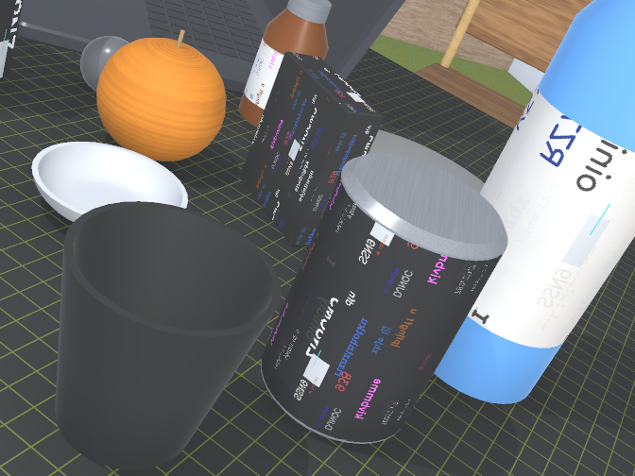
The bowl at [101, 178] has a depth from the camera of 0.443 metres.
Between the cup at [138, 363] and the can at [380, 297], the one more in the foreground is the cup.
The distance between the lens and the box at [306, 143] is 0.453 metres.
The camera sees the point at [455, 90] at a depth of 2.147 metres.
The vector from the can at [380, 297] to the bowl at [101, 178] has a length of 0.210 metres.
